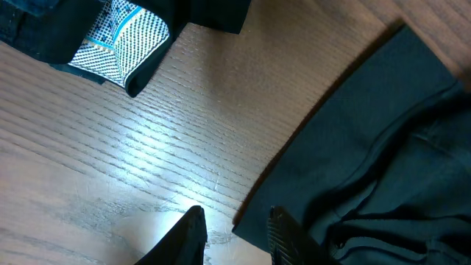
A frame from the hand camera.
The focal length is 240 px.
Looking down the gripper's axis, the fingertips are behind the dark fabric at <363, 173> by 9.5 cm.
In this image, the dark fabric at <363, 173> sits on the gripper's right.
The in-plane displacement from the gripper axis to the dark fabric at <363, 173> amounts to 10.7 cm to the right and 4.6 cm down.
